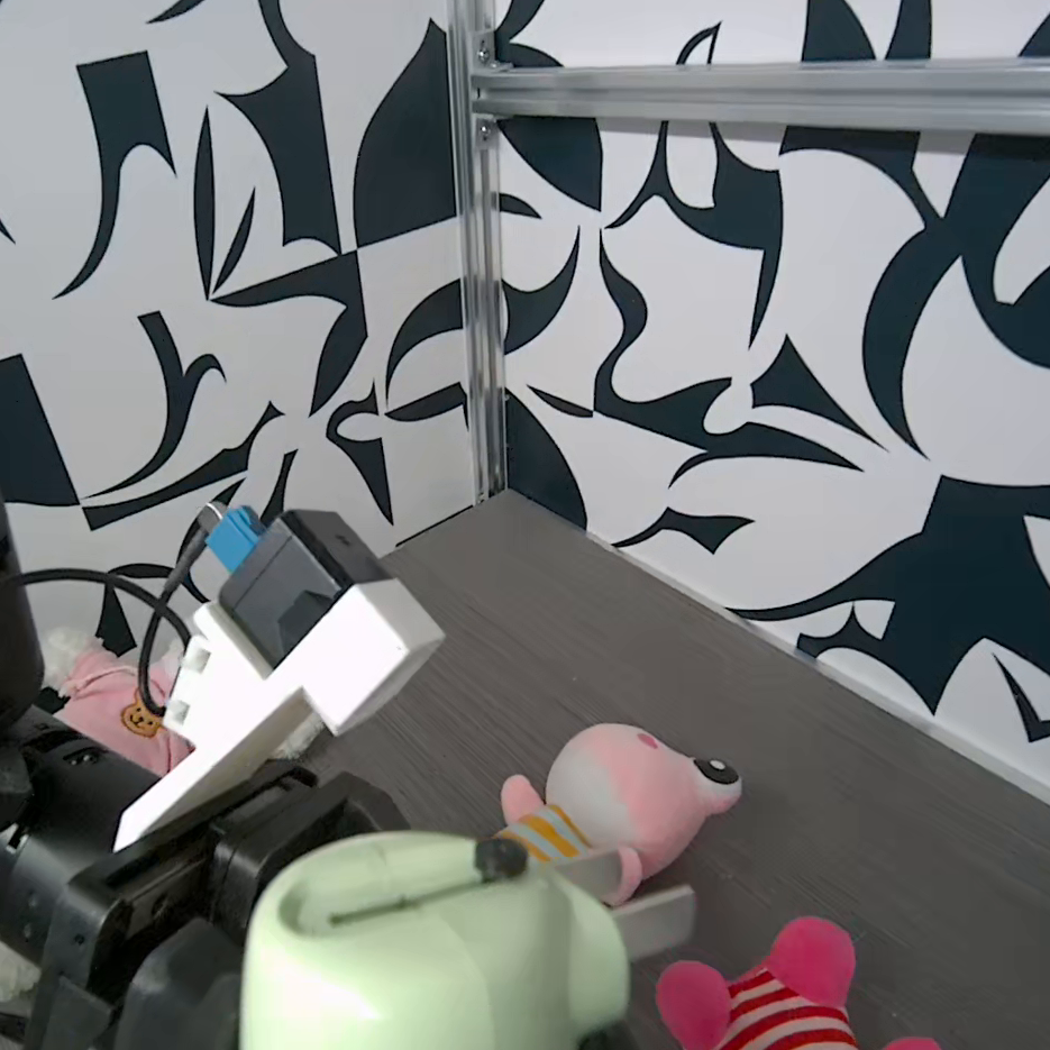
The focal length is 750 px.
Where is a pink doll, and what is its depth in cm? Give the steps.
Location: (633, 800)
Opposite edges: (565, 746), (671, 861)
Span in the image = sqrt((671 - 565)^2 + (861 - 746)^2) = 156 px
Real span: about 9.5 cm
Distance from the camera = focal length * real span / span in the image = 750 * 9.5 / 156 = 45.7 cm
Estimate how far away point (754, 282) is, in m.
0.577
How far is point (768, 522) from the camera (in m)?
0.651
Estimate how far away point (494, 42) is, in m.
0.682
